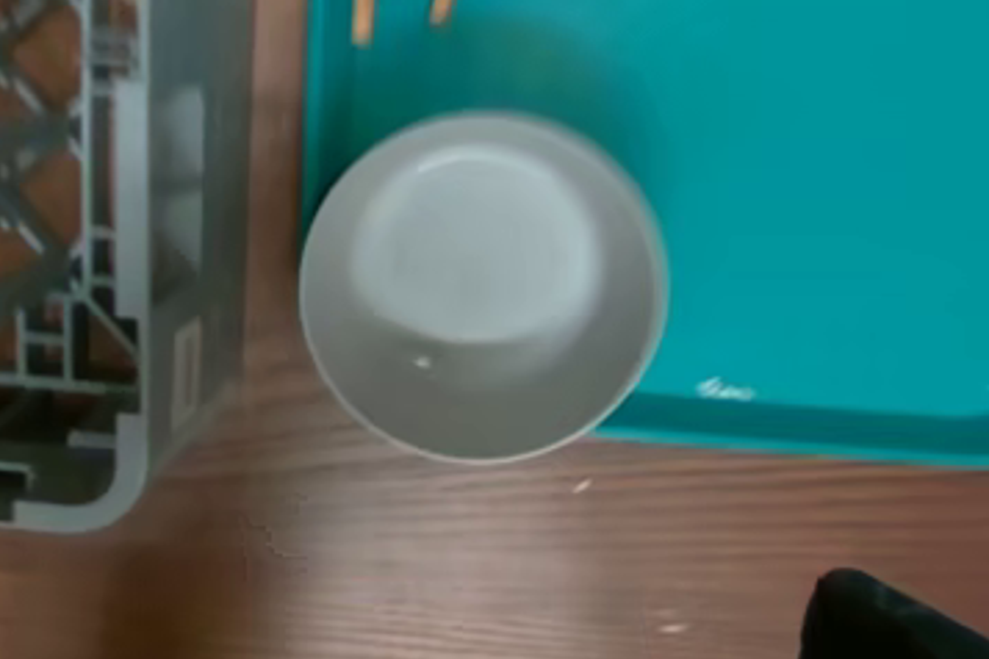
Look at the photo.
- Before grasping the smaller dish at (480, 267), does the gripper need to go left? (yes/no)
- no
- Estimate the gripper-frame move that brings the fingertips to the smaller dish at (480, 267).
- 1.6 inches to the right, 2.9 inches down, 9.4 inches forward
